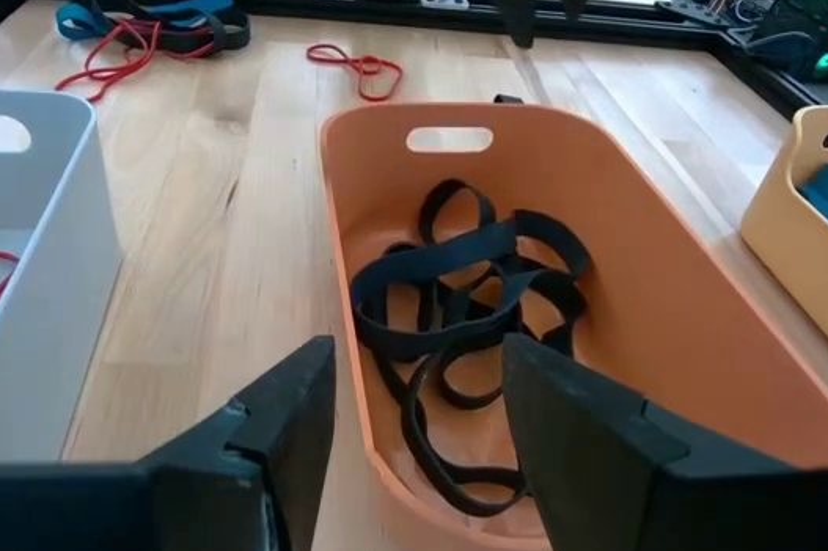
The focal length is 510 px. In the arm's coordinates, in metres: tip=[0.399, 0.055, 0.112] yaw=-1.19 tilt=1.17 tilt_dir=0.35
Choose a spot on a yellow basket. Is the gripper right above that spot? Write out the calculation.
Yellow basket: pixel (813, 215)
Where the gripper would land: (388, 458)
Offset right in the image ≈ 0.237 m
Offset up in the image ≈ 0.156 m
Image right, in the arm's axes = (cos(yaw), sin(yaw)) = (cos(-1.19), sin(-1.19)) = (0.372, -0.928)
Image up, in the arm's axes = (-sin(yaw), cos(yaw)) = (0.928, 0.372)
Move = offset right × image right + offset up × image up = 0.237 × (0.372, -0.928) + 0.156 × (0.928, 0.372) = (0.233, -0.162) m
Target = tip + move = (0.399, 0.055) + (0.233, -0.162) = (0.632, -0.107) m
Length of the move = √(0.233² + (-0.162)²) = 0.284 m
Lined up (within 0.02 m)? 0.284 ≥ 0.02, so no
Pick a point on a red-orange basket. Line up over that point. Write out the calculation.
Red-orange basket: pixel (679, 294)
Where the gripper would land: (388, 458)
Offset right in the image ≈ 0.124 m
Offset up in the image ≈ 0.080 m
Image right, in the arm's axes = (cos(yaw), sin(yaw)) = (cos(-1.19), sin(-1.19)) = (0.372, -0.928)
Image up, in the arm's axes = (-sin(yaw), cos(yaw)) = (0.928, 0.372)
Move = offset right × image right + offset up × image up = 0.124 × (0.372, -0.928) + 0.080 × (0.928, 0.372) = (0.120, -0.085) m
Target = tip + move = (0.399, 0.055) + (0.120, -0.085) = (0.519, -0.030) m
Length of the move = √(0.120² + (-0.085)²) = 0.147 m
Lined up before moving (within 0.02 m)? 0.147 ≥ 0.02, so no
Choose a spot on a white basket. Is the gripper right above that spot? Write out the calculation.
White basket: pixel (68, 231)
Where the gripper would land: (388, 458)
Offset right in the image ≈ -0.118 m
Offset up in the image ≈ 0.082 m
Image right, in the arm's axes = (cos(yaw), sin(yaw)) = (cos(-1.19), sin(-1.19)) = (0.372, -0.928)
Image up, in the arm's axes = (-sin(yaw), cos(yaw)) = (0.928, 0.372)
Move = offset right × image right + offset up × image up = -0.118 × (0.372, -0.928) + 0.082 × (0.928, 0.372) = (0.032, 0.140) m
Target = tip + move = (0.399, 0.055) + (0.032, 0.140) = (0.431, 0.195) m
Length of the move = √(0.032² + 0.140²) = 0.144 m
Lined up (within 0.02 m)? 0.144 ≥ 0.02, so no
